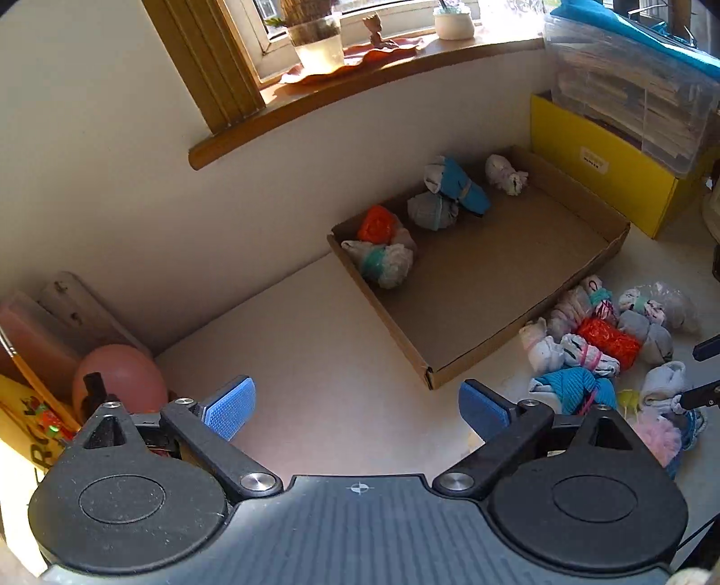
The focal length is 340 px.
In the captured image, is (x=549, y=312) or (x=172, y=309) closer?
(x=549, y=312)

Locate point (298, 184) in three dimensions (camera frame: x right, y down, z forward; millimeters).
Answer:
(-84, -154, 388)

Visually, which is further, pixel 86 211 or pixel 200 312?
pixel 200 312

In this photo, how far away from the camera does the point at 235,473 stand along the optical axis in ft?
0.211

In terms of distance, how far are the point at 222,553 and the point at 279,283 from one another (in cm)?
42.3

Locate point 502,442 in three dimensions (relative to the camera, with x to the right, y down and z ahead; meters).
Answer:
(0.034, 0.033, 0.074)

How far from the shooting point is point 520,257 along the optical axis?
0.375 m

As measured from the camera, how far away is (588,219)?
1.217ft

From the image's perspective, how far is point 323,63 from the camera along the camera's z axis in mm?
299

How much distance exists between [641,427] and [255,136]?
46.4 cm

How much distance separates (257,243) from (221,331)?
0.421ft

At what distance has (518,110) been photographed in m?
0.424

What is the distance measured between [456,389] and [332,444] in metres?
0.132

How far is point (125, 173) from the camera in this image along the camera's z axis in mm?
287

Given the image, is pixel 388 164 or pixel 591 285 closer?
pixel 591 285

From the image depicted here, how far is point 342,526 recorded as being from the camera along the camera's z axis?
0.050m

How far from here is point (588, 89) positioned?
1.005 ft

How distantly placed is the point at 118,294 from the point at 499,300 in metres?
0.488

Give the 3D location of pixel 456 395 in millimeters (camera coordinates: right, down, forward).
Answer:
(88, 83, 307)

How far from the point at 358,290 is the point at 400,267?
0.203 feet

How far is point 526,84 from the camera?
15.37 inches
